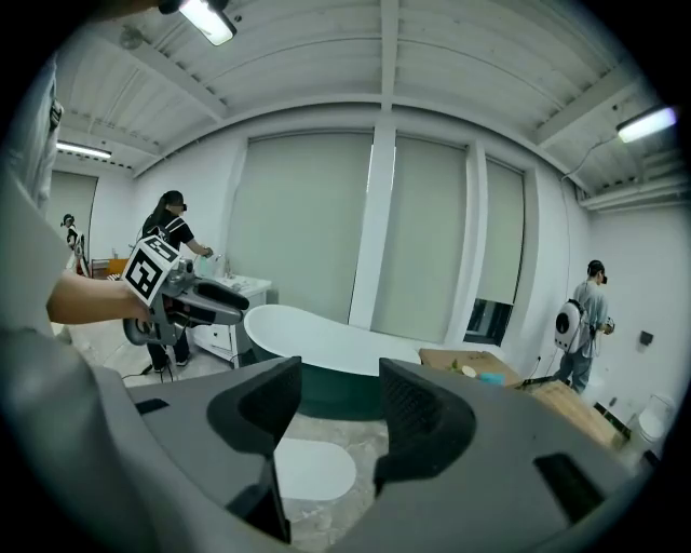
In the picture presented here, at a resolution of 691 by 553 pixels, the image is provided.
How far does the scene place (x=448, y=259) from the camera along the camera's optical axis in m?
1.385

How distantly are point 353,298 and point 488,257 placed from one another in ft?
4.531

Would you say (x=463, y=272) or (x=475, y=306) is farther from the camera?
(x=475, y=306)

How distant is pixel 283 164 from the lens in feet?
4.875

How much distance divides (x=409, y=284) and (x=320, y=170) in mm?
1422

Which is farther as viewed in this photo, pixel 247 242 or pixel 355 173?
pixel 247 242

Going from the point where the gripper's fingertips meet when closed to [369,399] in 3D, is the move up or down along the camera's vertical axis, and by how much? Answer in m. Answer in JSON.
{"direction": "down", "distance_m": 0.677}

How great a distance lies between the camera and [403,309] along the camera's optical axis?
1.508 metres

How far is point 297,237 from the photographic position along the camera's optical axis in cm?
155.6

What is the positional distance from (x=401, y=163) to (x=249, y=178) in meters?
1.641

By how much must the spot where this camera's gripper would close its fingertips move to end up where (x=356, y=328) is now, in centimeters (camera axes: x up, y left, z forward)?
(-37.9, -11.5, 126.0)

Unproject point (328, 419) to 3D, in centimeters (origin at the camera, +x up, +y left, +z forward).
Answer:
(-99.1, 10.9, 93.7)

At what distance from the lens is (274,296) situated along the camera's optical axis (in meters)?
1.667

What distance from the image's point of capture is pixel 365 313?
1413 mm

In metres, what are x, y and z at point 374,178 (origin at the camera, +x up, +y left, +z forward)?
(0.856, -0.256, 1.264)

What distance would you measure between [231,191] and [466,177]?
252.2 cm

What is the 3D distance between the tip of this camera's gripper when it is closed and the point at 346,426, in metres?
1.242

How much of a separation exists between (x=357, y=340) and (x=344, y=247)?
0.838 metres

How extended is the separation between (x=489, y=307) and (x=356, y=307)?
1590 mm

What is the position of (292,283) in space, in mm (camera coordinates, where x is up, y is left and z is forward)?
(-51, 532, 1623)

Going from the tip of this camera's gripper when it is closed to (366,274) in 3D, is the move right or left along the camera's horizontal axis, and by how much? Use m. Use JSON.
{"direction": "right", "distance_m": 0.195}

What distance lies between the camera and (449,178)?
4.194 feet

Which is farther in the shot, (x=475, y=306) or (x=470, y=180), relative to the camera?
(x=475, y=306)

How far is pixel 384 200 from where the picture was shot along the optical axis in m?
1.276

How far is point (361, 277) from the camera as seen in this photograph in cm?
138.0
